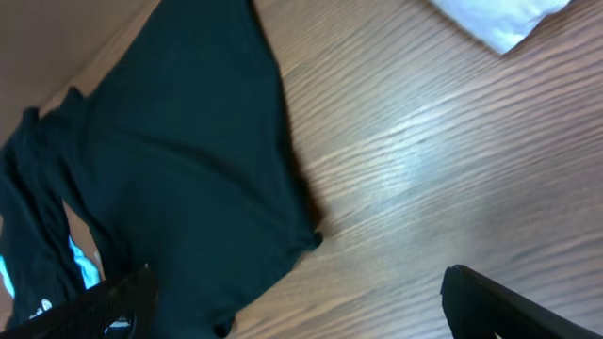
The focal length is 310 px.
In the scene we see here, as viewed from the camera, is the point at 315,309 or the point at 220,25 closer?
the point at 315,309

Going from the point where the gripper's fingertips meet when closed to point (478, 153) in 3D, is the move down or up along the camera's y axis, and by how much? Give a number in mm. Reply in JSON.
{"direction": "up", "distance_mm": 49}

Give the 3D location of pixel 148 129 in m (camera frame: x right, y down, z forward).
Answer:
(-0.251, -0.065, 0.509)

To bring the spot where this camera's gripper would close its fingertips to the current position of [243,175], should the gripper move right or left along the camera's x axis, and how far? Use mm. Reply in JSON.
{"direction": "left", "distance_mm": 76}

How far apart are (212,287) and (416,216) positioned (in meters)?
0.311

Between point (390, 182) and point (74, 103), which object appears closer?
point (390, 182)

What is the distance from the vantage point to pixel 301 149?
0.386 m

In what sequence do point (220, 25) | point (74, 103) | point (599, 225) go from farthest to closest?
point (74, 103) > point (220, 25) > point (599, 225)

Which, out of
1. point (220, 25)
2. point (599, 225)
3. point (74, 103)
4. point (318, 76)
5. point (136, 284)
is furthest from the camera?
point (74, 103)

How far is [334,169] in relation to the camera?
0.367 meters

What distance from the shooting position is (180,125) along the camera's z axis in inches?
18.79

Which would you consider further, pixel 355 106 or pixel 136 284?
pixel 355 106

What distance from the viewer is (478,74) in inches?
11.77

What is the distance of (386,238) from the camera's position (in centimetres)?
34.1

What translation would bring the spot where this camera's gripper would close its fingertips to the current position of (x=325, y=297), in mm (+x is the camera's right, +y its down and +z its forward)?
(33, 124, 280)

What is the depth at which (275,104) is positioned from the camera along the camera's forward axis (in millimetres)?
397

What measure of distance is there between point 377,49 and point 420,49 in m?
0.046

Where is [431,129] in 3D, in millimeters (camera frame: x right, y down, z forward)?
(139, -41, 319)

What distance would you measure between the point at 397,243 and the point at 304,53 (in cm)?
25.3

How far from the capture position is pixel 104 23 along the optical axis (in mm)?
521

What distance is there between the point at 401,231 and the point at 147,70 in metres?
0.468

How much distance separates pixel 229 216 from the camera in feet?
1.432

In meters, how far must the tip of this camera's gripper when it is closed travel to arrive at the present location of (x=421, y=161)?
0.267

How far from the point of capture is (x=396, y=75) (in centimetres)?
33.4

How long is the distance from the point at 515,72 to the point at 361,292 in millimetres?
279

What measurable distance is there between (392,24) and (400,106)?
0.091m

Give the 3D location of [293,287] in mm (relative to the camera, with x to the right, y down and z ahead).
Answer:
(-7, 155, 395)
